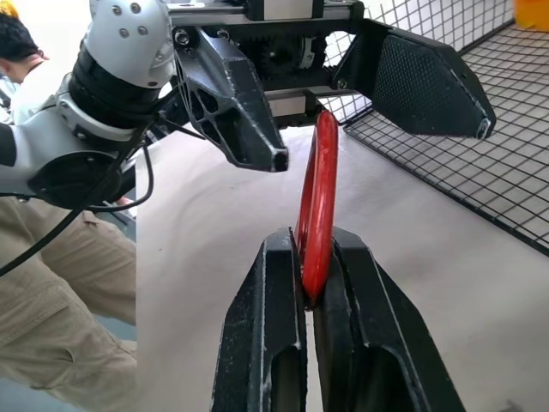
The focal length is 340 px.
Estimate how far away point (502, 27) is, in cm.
33.2
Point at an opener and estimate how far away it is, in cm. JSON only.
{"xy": [317, 197], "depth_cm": 6.6}
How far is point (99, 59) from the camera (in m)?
0.203
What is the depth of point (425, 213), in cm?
22.7
